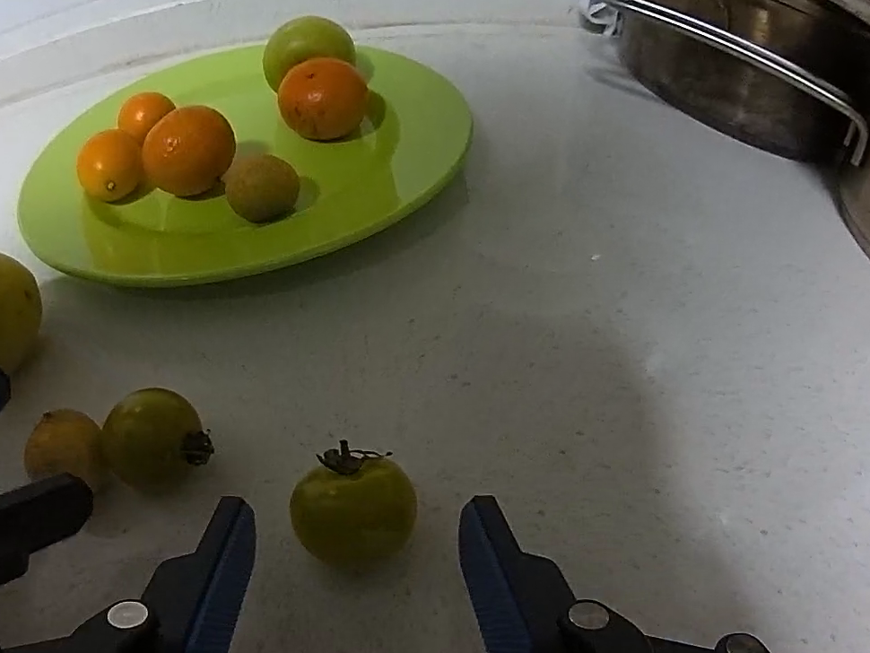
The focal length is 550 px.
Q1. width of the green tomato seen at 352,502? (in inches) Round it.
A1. I'd estimate 1 in.

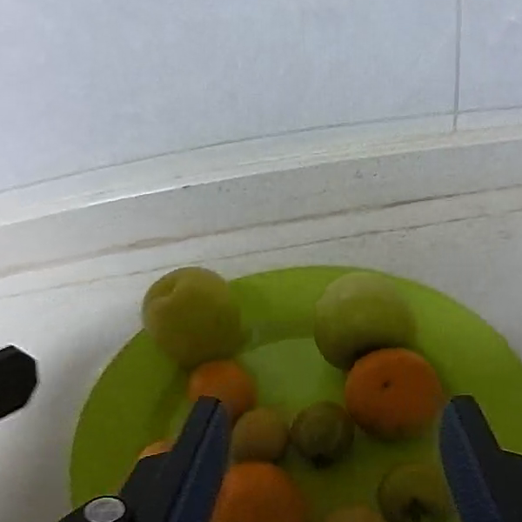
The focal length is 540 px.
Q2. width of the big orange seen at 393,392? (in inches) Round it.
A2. I'd estimate 2 in.

